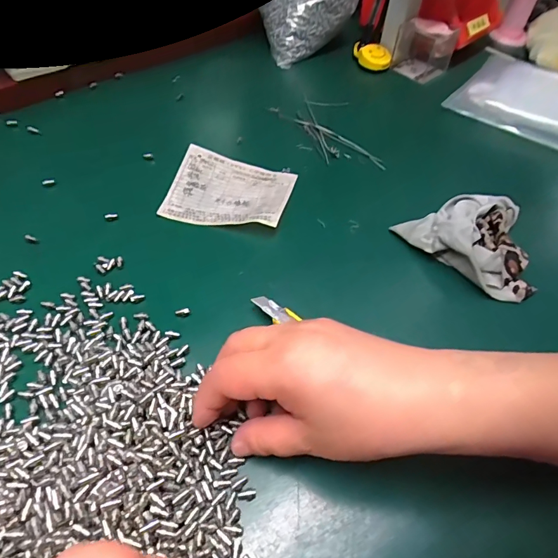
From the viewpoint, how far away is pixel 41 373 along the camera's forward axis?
266 millimetres

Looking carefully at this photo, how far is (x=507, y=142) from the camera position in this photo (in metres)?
0.467

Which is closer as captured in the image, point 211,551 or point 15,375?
point 211,551

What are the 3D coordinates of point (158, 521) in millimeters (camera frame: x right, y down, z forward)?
(-61, 123, 211)

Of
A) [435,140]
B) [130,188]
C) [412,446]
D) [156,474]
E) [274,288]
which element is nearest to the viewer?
[412,446]

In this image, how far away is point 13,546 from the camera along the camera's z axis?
0.645 feet

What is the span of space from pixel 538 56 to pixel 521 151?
0.642ft

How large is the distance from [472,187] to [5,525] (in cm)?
58.4

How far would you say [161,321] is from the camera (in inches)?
11.79

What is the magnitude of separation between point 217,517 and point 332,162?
1.099 ft

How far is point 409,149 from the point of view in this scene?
59.0cm

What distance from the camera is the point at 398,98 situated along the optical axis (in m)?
0.565

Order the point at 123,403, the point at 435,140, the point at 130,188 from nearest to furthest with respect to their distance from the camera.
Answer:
the point at 123,403, the point at 130,188, the point at 435,140

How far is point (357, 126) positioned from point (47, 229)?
1.468 ft

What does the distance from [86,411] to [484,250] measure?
307 millimetres

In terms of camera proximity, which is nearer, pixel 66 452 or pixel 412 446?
pixel 412 446

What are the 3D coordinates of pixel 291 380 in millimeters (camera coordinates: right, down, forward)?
(6, 48, 197)

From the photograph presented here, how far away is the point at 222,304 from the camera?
30.9 centimetres

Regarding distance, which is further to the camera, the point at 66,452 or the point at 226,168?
the point at 226,168

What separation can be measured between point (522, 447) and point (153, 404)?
0.646 feet

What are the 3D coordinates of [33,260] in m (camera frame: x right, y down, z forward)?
(-0.194, -0.015, 0.327)

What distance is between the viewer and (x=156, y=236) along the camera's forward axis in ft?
1.147

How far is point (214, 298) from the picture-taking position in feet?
1.028
